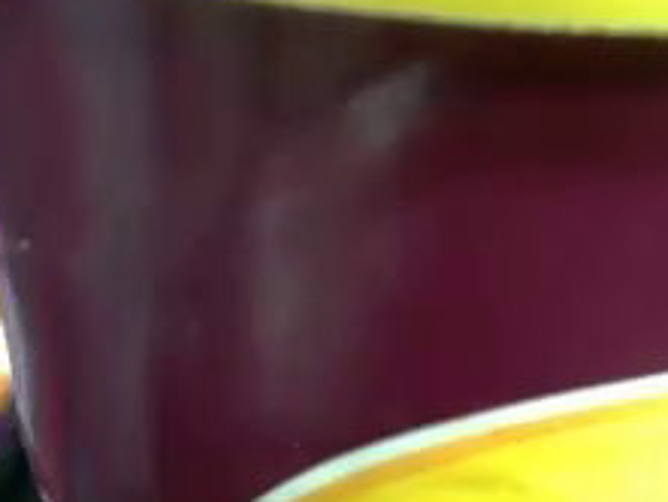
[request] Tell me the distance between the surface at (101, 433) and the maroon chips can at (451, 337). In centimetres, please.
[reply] around 2.4 cm
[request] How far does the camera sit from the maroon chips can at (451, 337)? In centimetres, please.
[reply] around 5.0 cm
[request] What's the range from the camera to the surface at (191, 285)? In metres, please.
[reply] around 0.052 m
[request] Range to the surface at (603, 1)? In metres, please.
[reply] around 0.041 m
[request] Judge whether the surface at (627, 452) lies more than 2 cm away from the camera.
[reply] yes
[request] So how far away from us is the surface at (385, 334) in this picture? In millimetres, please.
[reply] around 51 mm
